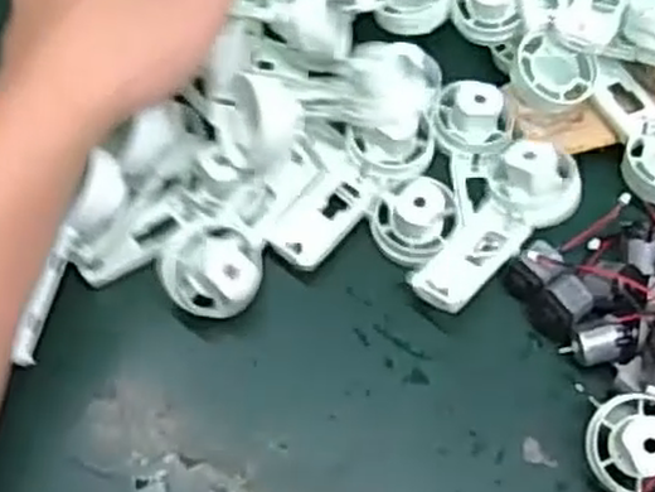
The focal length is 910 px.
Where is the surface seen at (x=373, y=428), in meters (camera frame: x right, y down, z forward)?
(0.019, 0.075, 0.373)

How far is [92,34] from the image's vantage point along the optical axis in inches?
13.68

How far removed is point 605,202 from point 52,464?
0.880 feet

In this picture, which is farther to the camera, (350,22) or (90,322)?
(350,22)

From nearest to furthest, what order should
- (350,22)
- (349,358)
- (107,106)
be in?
(107,106)
(349,358)
(350,22)

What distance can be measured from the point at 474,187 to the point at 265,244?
0.336 feet

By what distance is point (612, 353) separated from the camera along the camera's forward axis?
37.0cm

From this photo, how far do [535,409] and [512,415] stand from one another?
11 millimetres

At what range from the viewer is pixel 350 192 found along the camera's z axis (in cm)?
41.8

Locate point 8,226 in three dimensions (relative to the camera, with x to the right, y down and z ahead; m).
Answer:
(-0.112, -0.007, 0.326)

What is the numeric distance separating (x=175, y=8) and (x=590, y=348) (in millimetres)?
217

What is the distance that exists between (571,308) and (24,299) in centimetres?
21.9

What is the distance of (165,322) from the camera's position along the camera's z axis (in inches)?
15.61

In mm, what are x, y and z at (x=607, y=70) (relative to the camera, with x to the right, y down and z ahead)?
(136, -85, 436)

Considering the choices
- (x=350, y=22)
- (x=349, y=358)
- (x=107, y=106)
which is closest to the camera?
(x=107, y=106)

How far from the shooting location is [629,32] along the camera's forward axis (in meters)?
0.408

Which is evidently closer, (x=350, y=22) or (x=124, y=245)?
(x=124, y=245)

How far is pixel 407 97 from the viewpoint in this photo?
1.336 ft

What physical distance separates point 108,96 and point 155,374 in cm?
11.5

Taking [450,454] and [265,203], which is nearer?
[450,454]

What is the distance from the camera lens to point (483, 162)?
432 mm

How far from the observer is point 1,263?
32.7 cm

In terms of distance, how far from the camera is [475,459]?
366 millimetres
